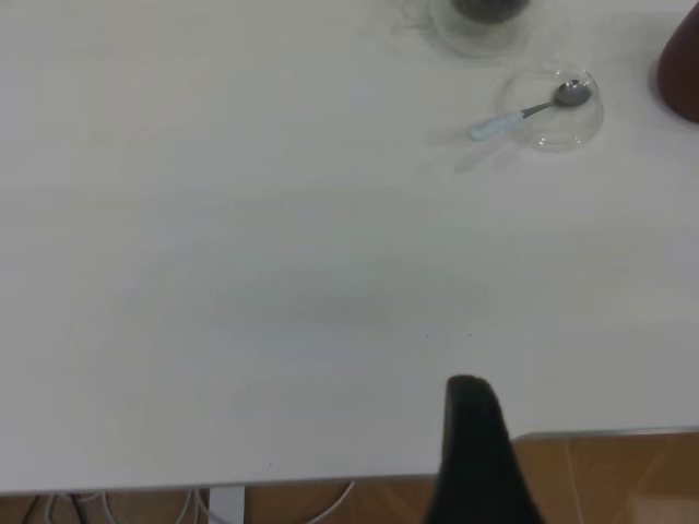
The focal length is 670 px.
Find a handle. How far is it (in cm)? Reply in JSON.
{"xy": [482, 131], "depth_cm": 56.0}
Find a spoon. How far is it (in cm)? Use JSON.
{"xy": [571, 93], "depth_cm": 57.7}
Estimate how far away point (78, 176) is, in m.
0.54
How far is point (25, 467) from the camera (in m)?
0.44
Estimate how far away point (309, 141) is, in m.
0.56
